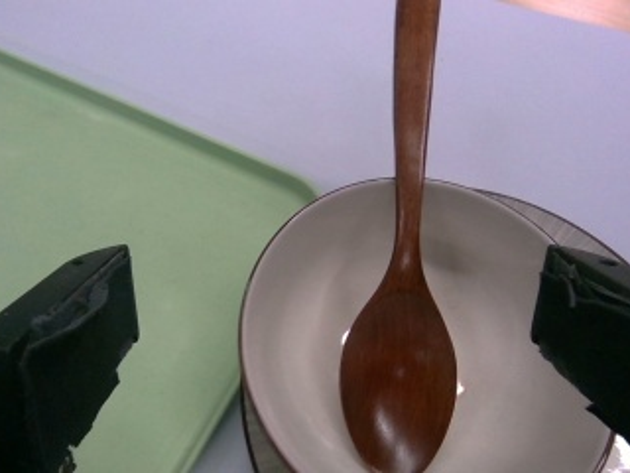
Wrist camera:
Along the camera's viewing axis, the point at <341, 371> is 16 cm out.
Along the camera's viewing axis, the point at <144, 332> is 21 cm out.
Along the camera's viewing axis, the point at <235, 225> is 24 cm out.
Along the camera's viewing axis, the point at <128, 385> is 19 cm out.
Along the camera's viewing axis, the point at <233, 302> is 21 cm out.
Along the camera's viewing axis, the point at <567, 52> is 32 cm out.
